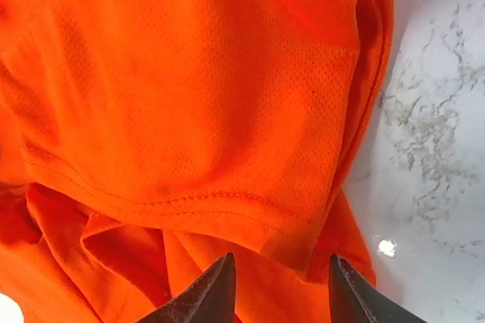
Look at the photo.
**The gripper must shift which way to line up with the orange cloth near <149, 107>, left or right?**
left

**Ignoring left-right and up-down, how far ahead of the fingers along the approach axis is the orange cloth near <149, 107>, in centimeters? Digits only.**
5.6

